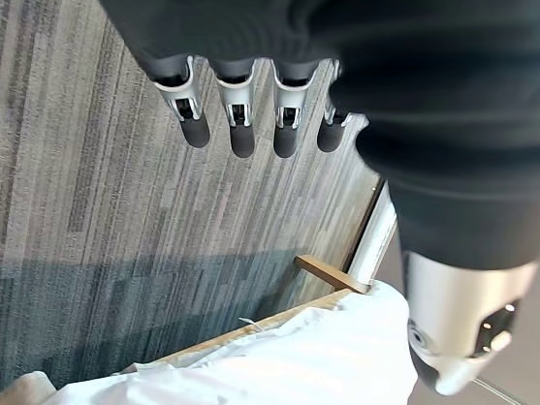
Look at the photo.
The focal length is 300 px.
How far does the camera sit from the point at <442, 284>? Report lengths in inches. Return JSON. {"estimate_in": 3.0}
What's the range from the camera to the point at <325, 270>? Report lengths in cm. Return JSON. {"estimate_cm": 123.8}
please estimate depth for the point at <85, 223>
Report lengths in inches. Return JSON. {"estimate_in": 24.9}
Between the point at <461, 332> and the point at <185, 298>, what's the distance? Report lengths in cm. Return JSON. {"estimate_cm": 90.4}
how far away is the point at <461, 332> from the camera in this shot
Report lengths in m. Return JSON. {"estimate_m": 0.082}
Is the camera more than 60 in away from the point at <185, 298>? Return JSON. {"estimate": false}
